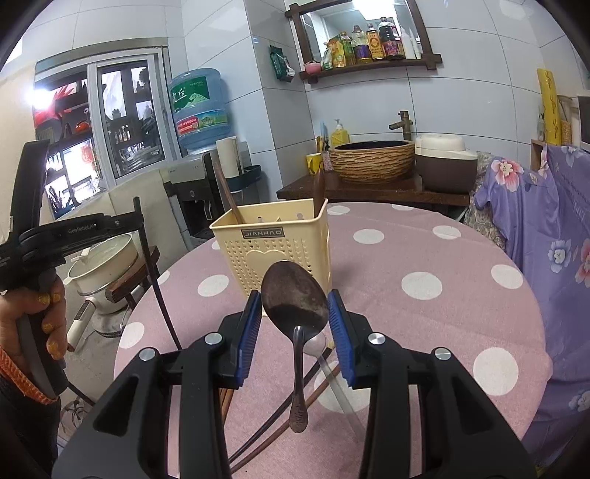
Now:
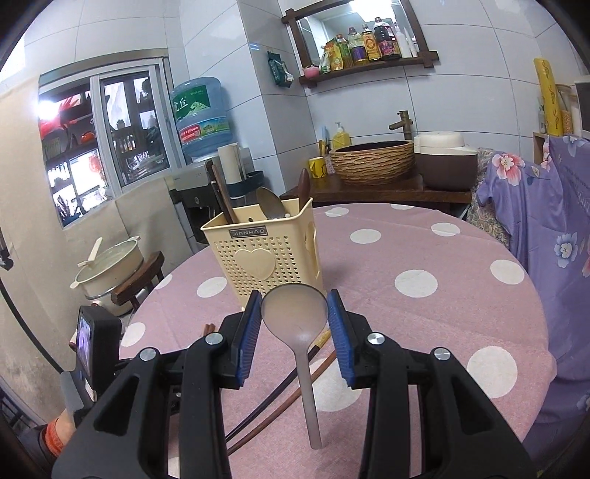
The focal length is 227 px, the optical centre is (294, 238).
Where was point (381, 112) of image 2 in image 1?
[382, 112]
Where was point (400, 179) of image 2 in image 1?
[399, 179]
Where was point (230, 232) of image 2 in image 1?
[243, 232]
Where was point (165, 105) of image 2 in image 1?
[162, 96]
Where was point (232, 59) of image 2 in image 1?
[233, 52]
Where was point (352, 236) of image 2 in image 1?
[355, 236]
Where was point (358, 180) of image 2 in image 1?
[357, 179]
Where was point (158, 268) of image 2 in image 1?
[153, 264]
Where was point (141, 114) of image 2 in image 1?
[137, 104]
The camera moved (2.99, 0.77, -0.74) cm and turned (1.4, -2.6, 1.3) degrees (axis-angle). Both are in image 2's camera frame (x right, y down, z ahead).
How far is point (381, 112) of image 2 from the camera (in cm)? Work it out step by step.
In image 1: (382, 112)
Lens distortion: too large to triangulate
Estimated depth ≈ 98.0 cm
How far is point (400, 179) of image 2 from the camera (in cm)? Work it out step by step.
In image 1: (399, 179)
Lens distortion: too large to triangulate
Estimated depth ≈ 80.1 cm
